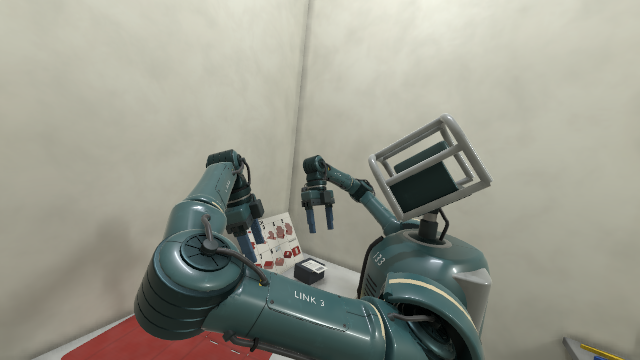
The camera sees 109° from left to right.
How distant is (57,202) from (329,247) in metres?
1.160

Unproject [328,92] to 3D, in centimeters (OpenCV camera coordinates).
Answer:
(5.1, -52.3, 138.3)

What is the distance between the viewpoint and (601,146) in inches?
33.09

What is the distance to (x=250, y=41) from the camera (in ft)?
3.616

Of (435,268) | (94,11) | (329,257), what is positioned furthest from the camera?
(329,257)

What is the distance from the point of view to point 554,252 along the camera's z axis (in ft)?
2.998

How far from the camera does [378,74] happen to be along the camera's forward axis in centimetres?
123.1

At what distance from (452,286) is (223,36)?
46.12 inches

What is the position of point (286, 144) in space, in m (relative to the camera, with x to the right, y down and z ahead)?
(-0.210, -0.222, 1.448)

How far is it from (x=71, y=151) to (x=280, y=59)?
3.273 ft

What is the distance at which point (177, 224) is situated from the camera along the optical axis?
0.267m

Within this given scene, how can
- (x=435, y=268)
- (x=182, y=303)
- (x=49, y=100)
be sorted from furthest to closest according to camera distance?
(x=49, y=100) → (x=435, y=268) → (x=182, y=303)

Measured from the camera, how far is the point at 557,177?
0.901 meters

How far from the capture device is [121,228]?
30.32 inches

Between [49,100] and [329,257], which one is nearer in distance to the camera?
[49,100]

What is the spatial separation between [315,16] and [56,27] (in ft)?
3.957

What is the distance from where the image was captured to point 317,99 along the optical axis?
1.423m

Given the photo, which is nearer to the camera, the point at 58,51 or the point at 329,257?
the point at 58,51

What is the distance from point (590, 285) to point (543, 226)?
248 millimetres

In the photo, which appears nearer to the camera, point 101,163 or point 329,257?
point 101,163

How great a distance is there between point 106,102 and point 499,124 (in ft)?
4.701

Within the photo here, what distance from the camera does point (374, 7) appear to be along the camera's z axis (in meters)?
1.229

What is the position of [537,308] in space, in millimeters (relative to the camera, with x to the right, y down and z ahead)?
(889, 525, 945)
